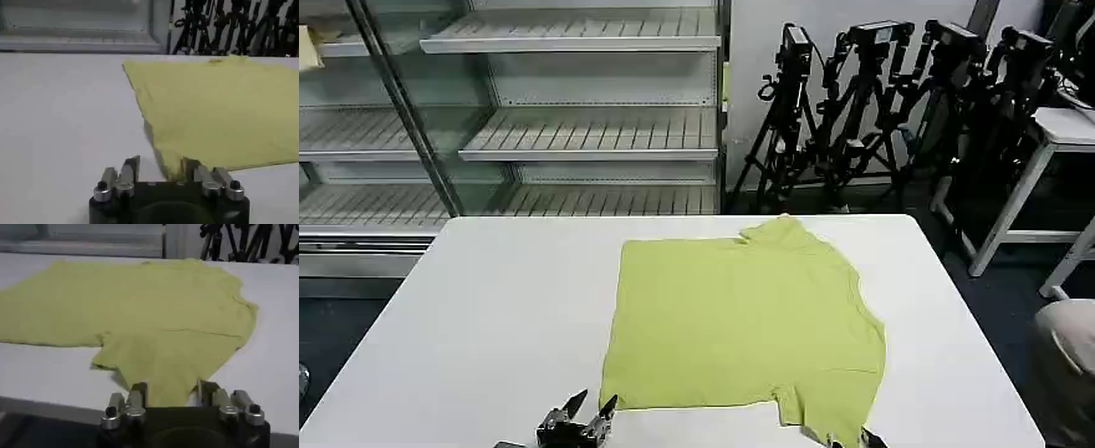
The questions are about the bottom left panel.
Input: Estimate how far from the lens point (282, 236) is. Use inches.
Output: ~44.6 in
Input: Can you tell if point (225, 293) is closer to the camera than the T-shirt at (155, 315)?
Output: no
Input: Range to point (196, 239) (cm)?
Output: ~150.8 cm
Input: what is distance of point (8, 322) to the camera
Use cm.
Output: ~38.0 cm
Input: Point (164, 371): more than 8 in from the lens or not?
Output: yes
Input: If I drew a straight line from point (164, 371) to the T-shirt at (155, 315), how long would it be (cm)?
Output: ~14.9 cm
